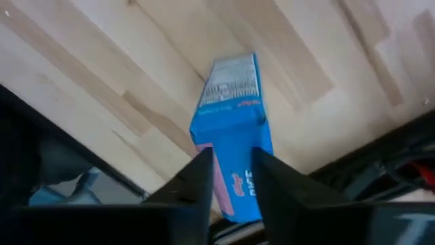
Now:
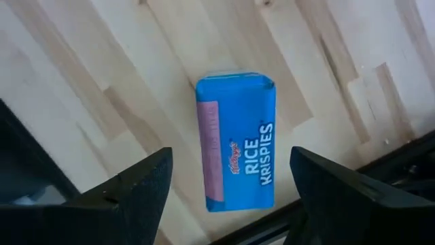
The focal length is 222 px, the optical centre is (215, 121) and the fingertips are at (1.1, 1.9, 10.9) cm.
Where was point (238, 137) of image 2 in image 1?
[238, 169]
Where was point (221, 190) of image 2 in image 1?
[231, 208]
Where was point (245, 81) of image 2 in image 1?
[237, 113]
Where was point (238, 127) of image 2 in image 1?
[236, 161]
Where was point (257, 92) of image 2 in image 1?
[249, 127]
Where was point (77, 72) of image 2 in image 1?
[94, 83]
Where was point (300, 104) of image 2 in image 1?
[318, 77]
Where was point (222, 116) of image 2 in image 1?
[219, 155]
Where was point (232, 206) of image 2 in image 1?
[242, 218]
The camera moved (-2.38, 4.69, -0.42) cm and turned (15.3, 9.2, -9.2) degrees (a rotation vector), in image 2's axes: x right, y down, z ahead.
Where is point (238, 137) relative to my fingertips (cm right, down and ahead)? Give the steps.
Same point in image 1: (238, 169)
Lens distortion: small
With the camera's turn undone = (238, 169) rotated by (-15.3, -9.2, 9.2) degrees = (189, 237)
Disparity in y = 237 - 137 = 100 px
Pixels from centre = 237 - 121 = 116 px
Depth = (focal length * move down - pixels from centre * move ahead) / disparity = (222 * 4.69 - 116 * (-0.42)) / 100 = (1041.18 - (-48.72)) / 100 = 1089.9 / 100 = 10.9 cm
Right of the camera = (x - centre x) * depth / focal length = (238 - 215) * 10.9 / 222 = 1.1 cm
Down from the camera = (y - centre y) * depth / focal length = (137 - 121) * 10.9 / 222 = 0.8 cm
From the fingertips = (right, down, depth) - fingertips = (1.1, 0.8, 10.9) - (1.1, 1.9, 10.9) = (0.0, -1.1, 0.0) cm
Between the fingers? maybe
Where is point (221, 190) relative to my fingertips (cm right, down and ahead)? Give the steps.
Same point in image 1: (231, 208)
Lens distortion: small
With the camera's turn undone = (231, 208) rotated by (-15.3, -9.2, 9.2) degrees = (173, 286)
Disparity in y = 286 - 190 = 96 px
Pixels from centre = 286 - 121 = 165 px
Depth = (focal length * move down - pixels from centre * move ahead) / disparity = (222 * 4.69 - 165 * (-0.42)) / 96 = (1041.18 - (-69.3)) / 96 = 1110.48 / 96 = 11.6 cm
Right of the camera = (x - centre x) * depth / focal length = (221 - 215) * 11.6 / 222 = 0.3 cm
Down from the camera = (y - centre y) * depth / focal length = (190 - 121) * 11.6 / 222 = 3.6 cm
From the fingertips = (right, down, depth) - fingertips = (0.3, 3.6, 11.6) - (1.1, 1.9, 10.9) = (-0.8, 1.7, 0.7) cm
Between the fingers? no
